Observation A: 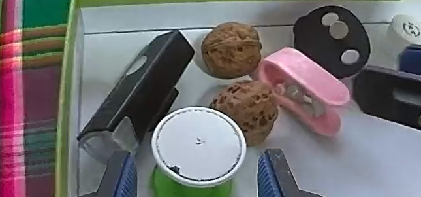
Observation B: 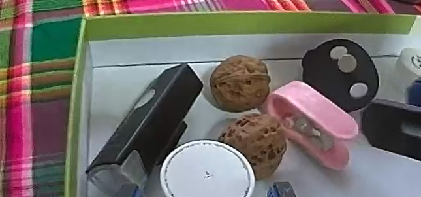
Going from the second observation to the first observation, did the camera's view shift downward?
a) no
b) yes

b

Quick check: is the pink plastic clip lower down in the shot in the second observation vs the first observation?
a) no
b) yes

b

